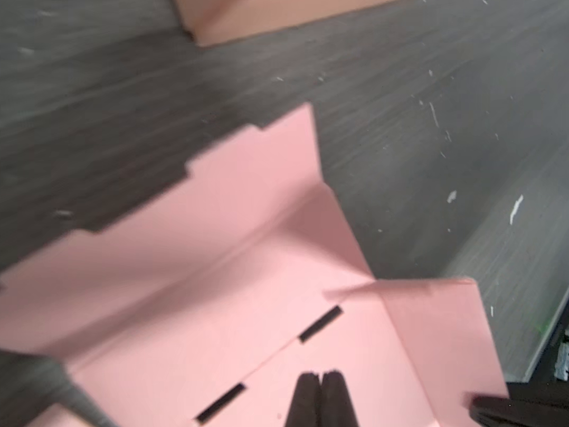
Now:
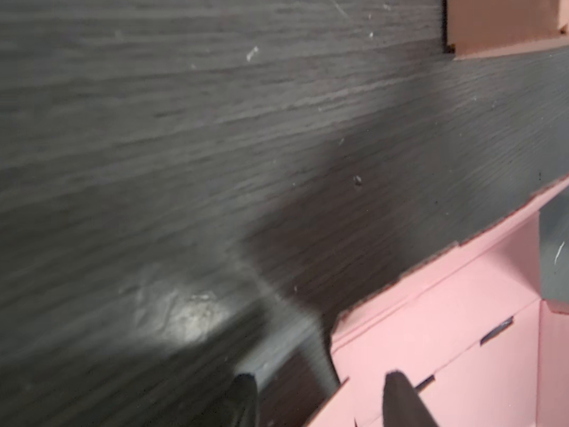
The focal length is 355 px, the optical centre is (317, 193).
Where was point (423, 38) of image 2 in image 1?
[142, 33]
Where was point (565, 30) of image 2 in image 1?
out of view
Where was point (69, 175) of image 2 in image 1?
out of view
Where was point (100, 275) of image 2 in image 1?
out of view
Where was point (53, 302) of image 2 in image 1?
out of view
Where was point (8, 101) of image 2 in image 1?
out of view
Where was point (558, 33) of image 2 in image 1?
out of view
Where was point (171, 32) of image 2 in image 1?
out of view
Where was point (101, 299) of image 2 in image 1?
out of view
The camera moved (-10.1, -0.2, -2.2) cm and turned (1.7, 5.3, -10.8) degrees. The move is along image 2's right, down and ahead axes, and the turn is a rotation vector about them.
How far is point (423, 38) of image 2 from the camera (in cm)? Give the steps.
Match in image 1: (142, 33)
Lens distortion: small, but non-square pixels can throw off triangulation
Depth by eye ≈ 13.8 cm
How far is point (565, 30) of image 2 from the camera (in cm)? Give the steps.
Match in image 1: out of view, so can't triangulate
Depth by eye ≈ 12.2 cm
